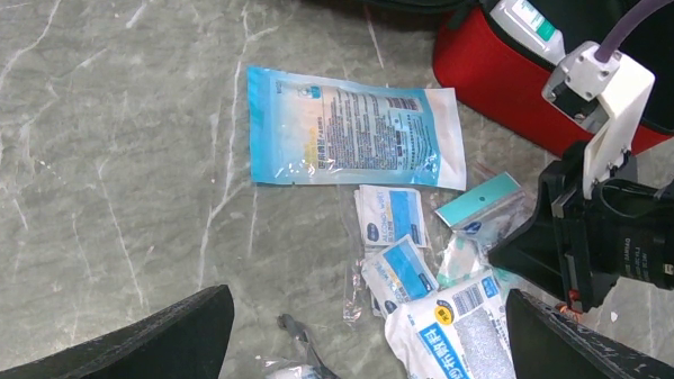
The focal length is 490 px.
Operator: how far forward along the tool axis is the small white bottle @ (515, 14) relative to the finger tips
Reply in plain English.
Robot: Approx. 347 millimetres.
Operator: sideways move needed to align with the small white bottle @ (515, 14)? Reply in plain English.
Robot: Best guess: 117 millimetres to the right.
